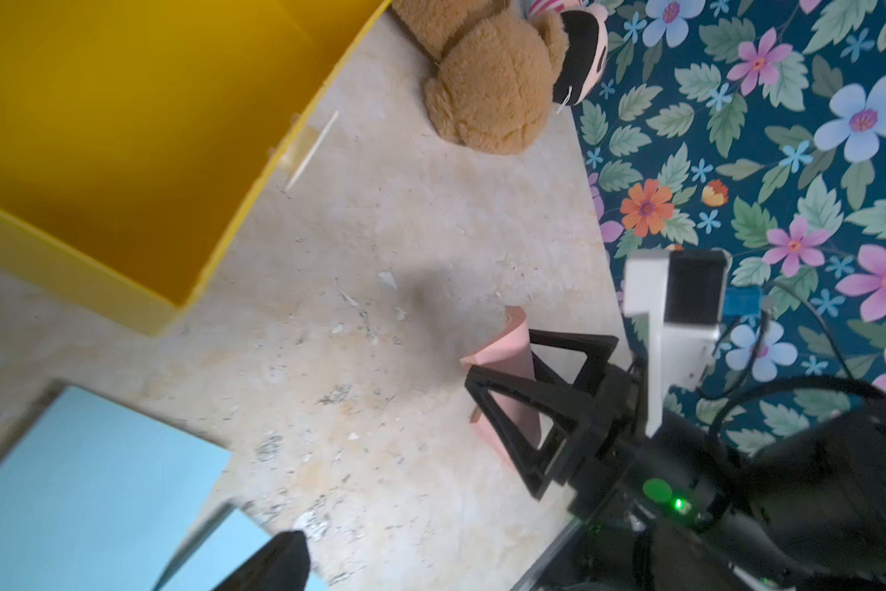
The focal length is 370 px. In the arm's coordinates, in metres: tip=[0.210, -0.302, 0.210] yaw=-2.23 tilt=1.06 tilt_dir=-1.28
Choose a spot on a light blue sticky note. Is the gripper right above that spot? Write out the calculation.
Light blue sticky note: pixel (88, 504)
Going straight down, the gripper lands at: (252, 504)
Error right in the image: about -0.071 m
Error up in the image: about 0.004 m
Image right, in the arm's axes = (cos(yaw), sin(yaw)) = (cos(-2.23), sin(-2.23)) = (-0.612, -0.790)
Image up, in the arm's axes = (-sin(yaw), cos(yaw)) = (0.790, -0.612)
Move = error right * image right + error up * image up = -0.071 * (-0.612, -0.790) + 0.004 * (0.790, -0.612) = (0.047, 0.054) m
Goal = tip + move = (0.210, -0.302) + (0.047, 0.054) = (0.257, -0.248) m
Length of the move = sqrt(0.047^2 + 0.054^2) = 0.072 m
Lined up (within 0.02 m)? 0.072 >= 0.02, so no
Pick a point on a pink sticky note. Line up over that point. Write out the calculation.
Pink sticky note: pixel (504, 354)
Going straight down, the gripper lands at: (252, 504)
Error right in the image: about 0.098 m
Error up in the image: about 0.085 m
Image right, in the arm's axes = (cos(yaw), sin(yaw)) = (cos(-2.23), sin(-2.23)) = (-0.612, -0.790)
Image up, in the arm's axes = (-sin(yaw), cos(yaw)) = (0.790, -0.612)
Move = error right * image right + error up * image up = 0.098 * (-0.612, -0.790) + 0.085 * (0.790, -0.612) = (0.007, -0.129) m
Goal = tip + move = (0.210, -0.302) + (0.007, -0.129) = (0.217, -0.431) m
Length of the move = sqrt(0.007^2 + (-0.129)^2) = 0.129 m
Lined up before moving (within 0.02 m)? 0.129 >= 0.02, so no
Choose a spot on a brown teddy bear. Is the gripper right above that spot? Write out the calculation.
Brown teddy bear: pixel (497, 54)
Going straight down, the gripper lands at: (252, 504)
Error right in the image: about 0.103 m
Error up in the image: about 0.348 m
Image right, in the arm's axes = (cos(yaw), sin(yaw)) = (cos(-2.23), sin(-2.23)) = (-0.612, -0.790)
Image up, in the arm's axes = (-sin(yaw), cos(yaw)) = (0.790, -0.612)
Move = error right * image right + error up * image up = 0.103 * (-0.612, -0.790) + 0.348 * (0.790, -0.612) = (0.212, -0.294) m
Goal = tip + move = (0.210, -0.302) + (0.212, -0.294) = (0.422, -0.596) m
Length of the move = sqrt(0.212^2 + (-0.294)^2) = 0.362 m
Lined up (within 0.02 m)? 0.362 >= 0.02, so no
